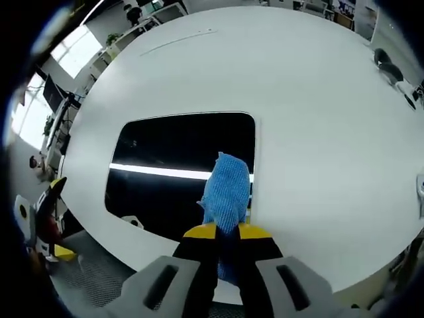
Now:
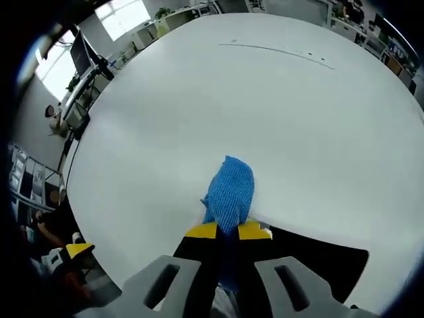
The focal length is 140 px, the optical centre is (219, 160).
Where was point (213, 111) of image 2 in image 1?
[129, 89]
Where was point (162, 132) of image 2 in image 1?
[107, 111]
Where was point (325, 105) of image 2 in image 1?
[195, 52]
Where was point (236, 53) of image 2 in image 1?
[149, 54]
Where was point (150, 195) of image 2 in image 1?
[100, 142]
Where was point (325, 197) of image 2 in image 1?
[183, 93]
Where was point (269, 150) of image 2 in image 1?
[150, 90]
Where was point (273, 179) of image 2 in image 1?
[150, 100]
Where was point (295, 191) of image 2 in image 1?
[161, 99]
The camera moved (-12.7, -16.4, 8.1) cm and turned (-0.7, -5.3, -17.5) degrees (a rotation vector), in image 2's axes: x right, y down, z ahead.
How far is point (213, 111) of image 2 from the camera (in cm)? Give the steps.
Match in image 1: (129, 89)
Lens distortion: too large to triangulate
Depth by eye ≈ 19.3 cm
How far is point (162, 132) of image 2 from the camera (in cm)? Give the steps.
Match in image 1: (107, 111)
Lens distortion: too large to triangulate
Depth by eye ≈ 19.8 cm
